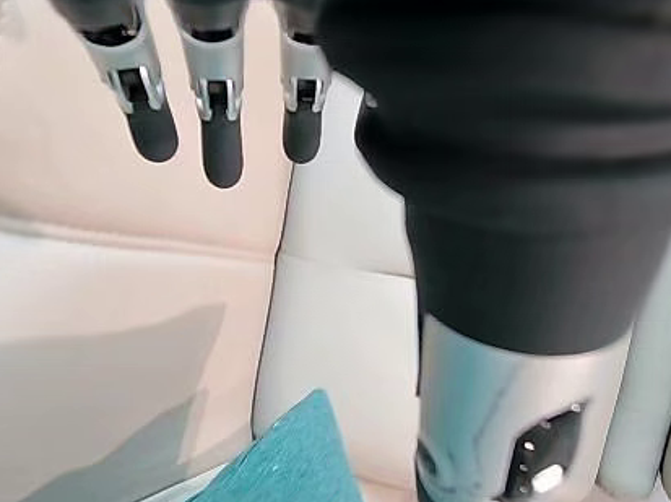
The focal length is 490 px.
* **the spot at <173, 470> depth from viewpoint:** 0.34 m
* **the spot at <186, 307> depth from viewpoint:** 0.33 m
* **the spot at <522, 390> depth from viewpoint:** 0.07 m
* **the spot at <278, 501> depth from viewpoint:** 0.23 m
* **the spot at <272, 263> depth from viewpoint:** 0.44 m
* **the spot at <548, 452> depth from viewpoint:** 0.08 m
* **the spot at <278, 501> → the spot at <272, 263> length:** 0.24 m
